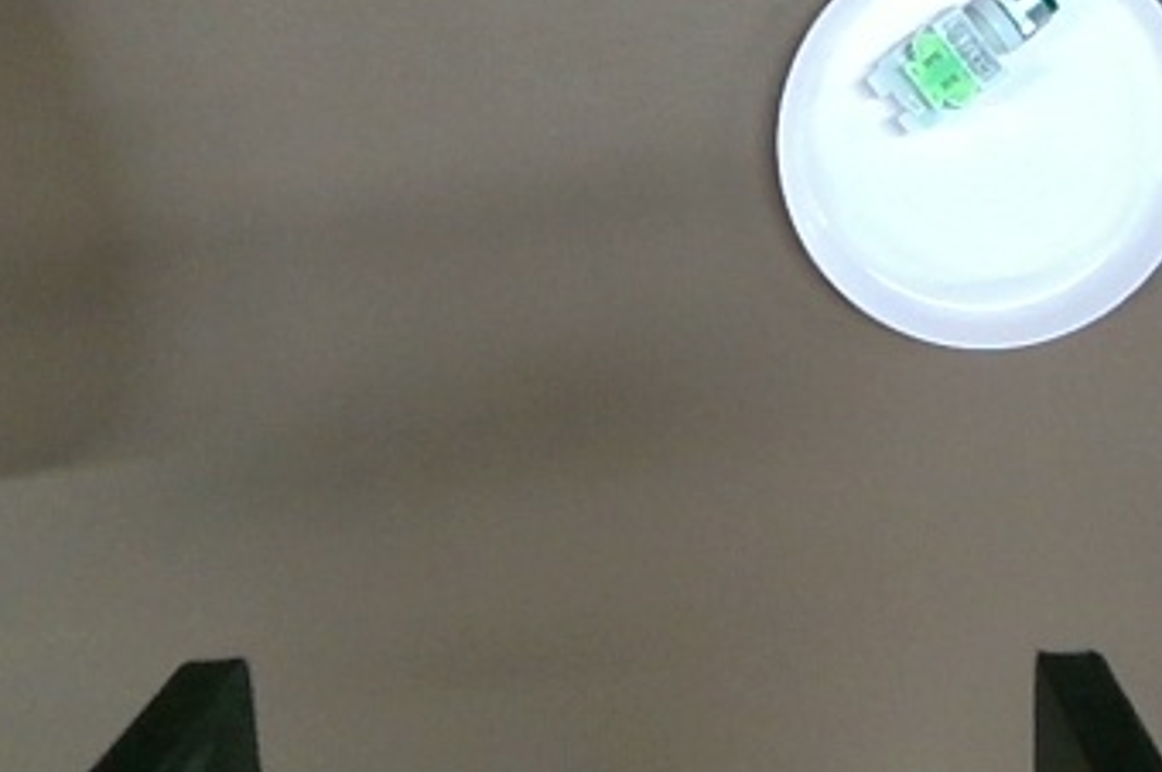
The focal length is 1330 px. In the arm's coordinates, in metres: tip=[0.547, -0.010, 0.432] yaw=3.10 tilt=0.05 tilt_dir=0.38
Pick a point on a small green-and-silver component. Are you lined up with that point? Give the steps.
Small green-and-silver component: at (948, 59)
Where the gripper would land: (746, 199)
Error right in the image ≈ 0.085 m
Error up in the image ≈ 0.063 m
Image right, in the arm's axes = (cos(yaw), sin(yaw)) = (cos(3.10), sin(3.10)) = (-0.999, 0.042)
Image up, in the arm's axes = (-sin(yaw), cos(yaw)) = (-0.042, -0.999)
Move = error right · image right + error up · image up = 0.085 · (-0.999, 0.042) + 0.063 · (-0.042, -0.999) = (-0.088, -0.059) m
Goal = tip + move = (0.547, -0.010) + (-0.088, -0.059) = (0.459, -0.069) m
Distance to move = √((-0.088)² + (-0.059)²) = 0.106 m
Lined up (within 0.02 m)? 0.106 ≥ 0.02, so no
